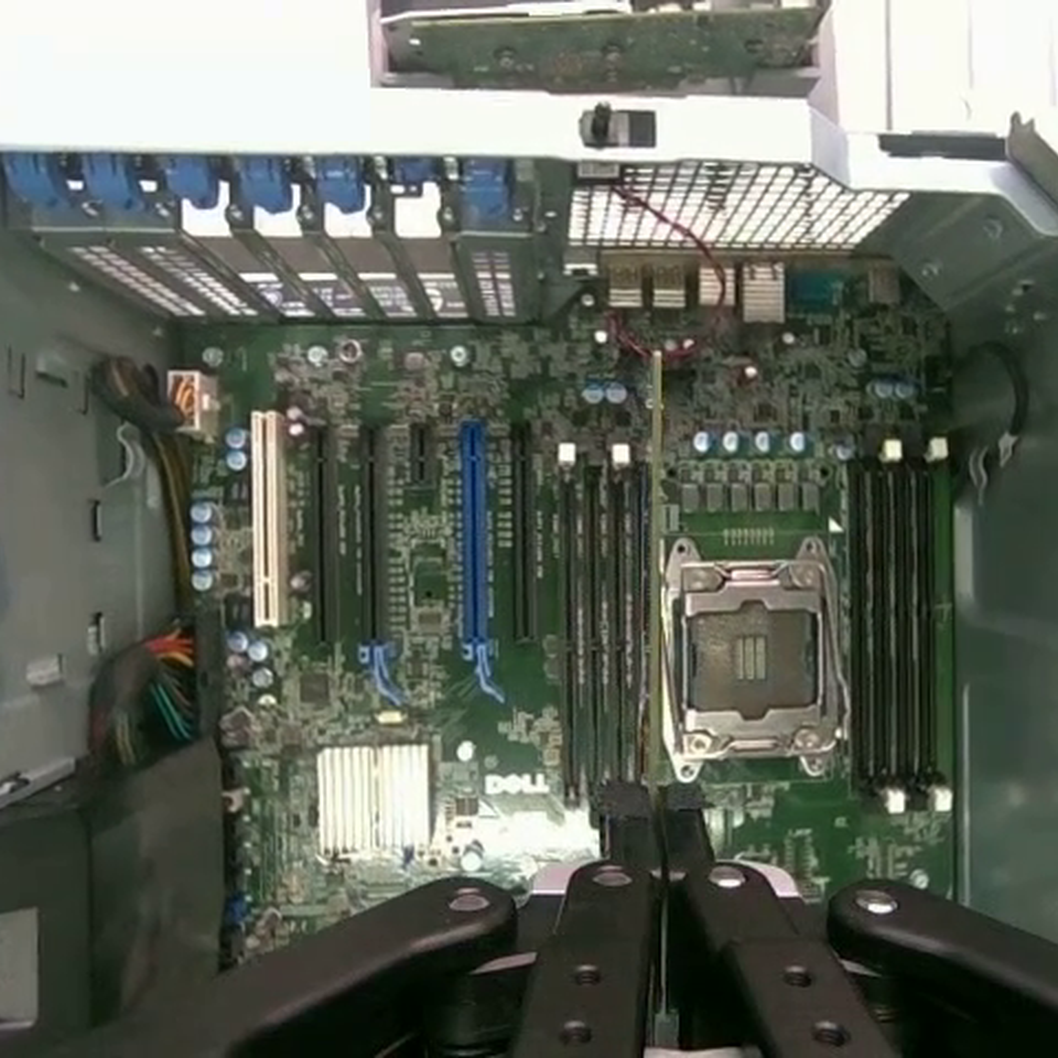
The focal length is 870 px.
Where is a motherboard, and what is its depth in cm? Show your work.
Pixel: (516, 567)
Edges: (224, 638), (948, 570)
Size in the image = √((948 - 224)² + (638 - 570)²) = 727 px
Physical size ≈ 30.6 cm
Distance = focal length × physical size / size in the image = 870 × 30.6 / 727 = 36.6 cm
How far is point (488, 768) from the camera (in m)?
0.364
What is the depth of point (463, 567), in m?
0.359
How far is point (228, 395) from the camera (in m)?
0.356
